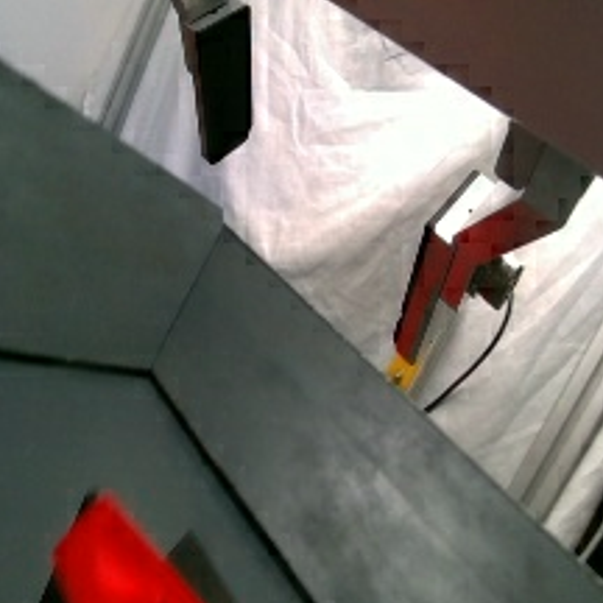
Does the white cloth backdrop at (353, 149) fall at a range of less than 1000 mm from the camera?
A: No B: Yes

B

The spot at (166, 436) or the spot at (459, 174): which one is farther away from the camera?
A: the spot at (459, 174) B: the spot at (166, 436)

A

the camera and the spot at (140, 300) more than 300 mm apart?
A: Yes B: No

A

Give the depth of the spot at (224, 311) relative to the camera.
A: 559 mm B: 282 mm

A

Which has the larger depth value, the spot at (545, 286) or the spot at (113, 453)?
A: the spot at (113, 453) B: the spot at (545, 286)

B

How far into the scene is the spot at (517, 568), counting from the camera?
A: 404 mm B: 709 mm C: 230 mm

A

